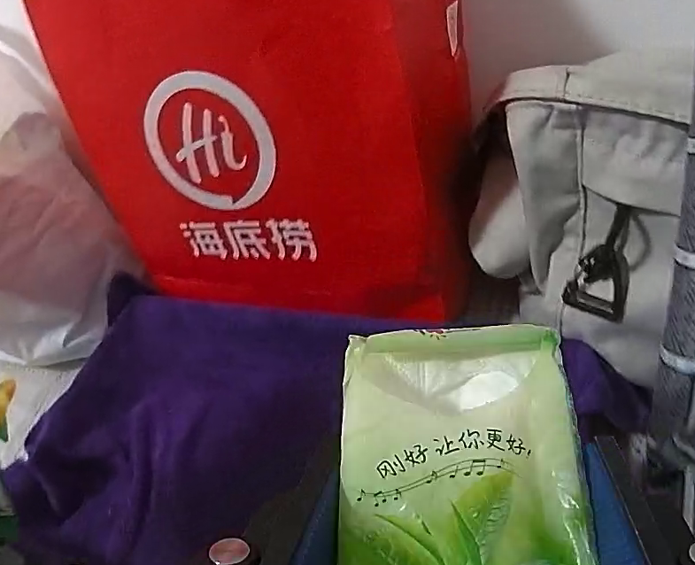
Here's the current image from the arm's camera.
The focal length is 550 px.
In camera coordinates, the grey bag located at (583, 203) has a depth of 10 inches.
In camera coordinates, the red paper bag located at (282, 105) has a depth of 10 inches.
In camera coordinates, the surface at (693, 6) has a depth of 10 inches.
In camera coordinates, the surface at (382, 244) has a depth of 11 inches.
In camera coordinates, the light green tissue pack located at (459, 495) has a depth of 4 inches.
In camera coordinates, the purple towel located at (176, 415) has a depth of 14 inches.
